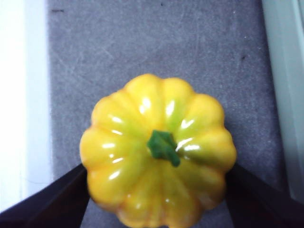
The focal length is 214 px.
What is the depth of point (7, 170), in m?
0.14
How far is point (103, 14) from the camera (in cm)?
16.0
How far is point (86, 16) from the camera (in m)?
0.16
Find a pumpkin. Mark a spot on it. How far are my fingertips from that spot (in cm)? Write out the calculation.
Where the fingertips would meet: at (157, 164), depth ≈ 12.3 cm
Pumpkin: at (157, 152), depth ≈ 9.1 cm
Forward = object depth − fingertip depth = 9.1 − 12.3 = -3.2 cm
Right of the fingertips ≈ 0.0 cm
Down from the fingertips ≈ -1.3 cm
Straight-line distance = √(forward² + right² + down²) = √((-3.2)² + 0.0² + (-1.3)²) = 3.5 cm
